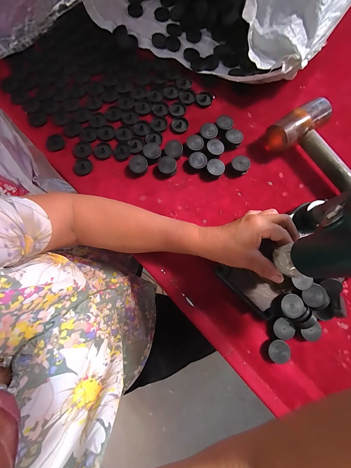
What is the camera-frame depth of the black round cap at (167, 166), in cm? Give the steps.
Opposite edges: (167, 155), (167, 177)
Real span across the view ≈ 3.9 cm
Span in pixels = 177 - 155 = 22 px
Focal length ≈ 200 px
Distance from the camera = focal length * real span / span in pixels = 200 * 3.9 / 22 = 35.5 cm
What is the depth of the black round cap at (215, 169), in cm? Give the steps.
Opposite edges: (215, 158), (215, 177)
Real span across the view ≈ 3.5 cm
Span in pixels = 177 - 158 = 19 px
Distance from the camera = focal length * real span / span in pixels = 200 * 3.5 / 19 = 36.8 cm
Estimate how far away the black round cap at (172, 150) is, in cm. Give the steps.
Opposite edges: (176, 140), (176, 160)
Real span across the view ≈ 3.8 cm
Span in pixels = 160 - 140 = 20 px
Distance from the camera = focal length * real span / span in pixels = 200 * 3.8 / 20 = 38.0 cm
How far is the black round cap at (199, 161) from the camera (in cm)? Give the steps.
Opposite edges: (188, 161), (207, 161)
Real span across the view ≈ 3.5 cm
Span in pixels = 207 - 188 = 19 px
Distance from the camera = focal length * real span / span in pixels = 200 * 3.5 / 19 = 36.8 cm
